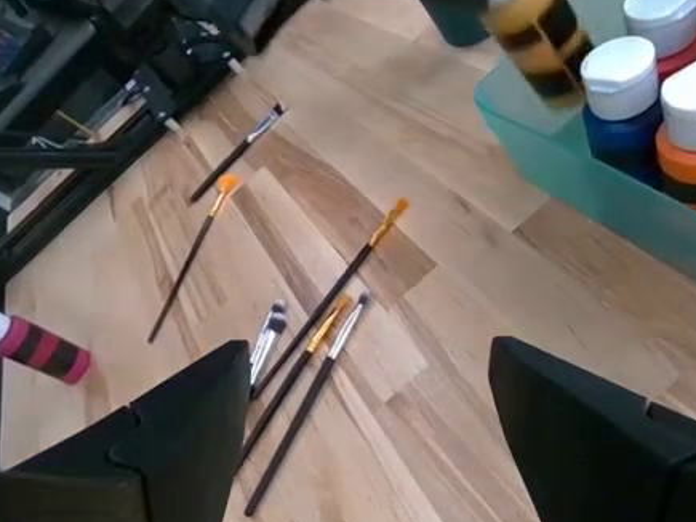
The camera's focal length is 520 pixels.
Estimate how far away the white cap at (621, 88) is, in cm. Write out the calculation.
Physical span ≈ 3.2 cm
Endpoints: (614, 39), (626, 119)
Span in pixels = √((626 − 614)² + (119 − 39)²) = 81 px
Distance = focal length × physical span / span in pixels = 520 × 3.2 / 81 = 20.5 cm
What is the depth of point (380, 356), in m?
0.313
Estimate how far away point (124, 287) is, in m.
0.515
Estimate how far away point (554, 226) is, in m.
0.297
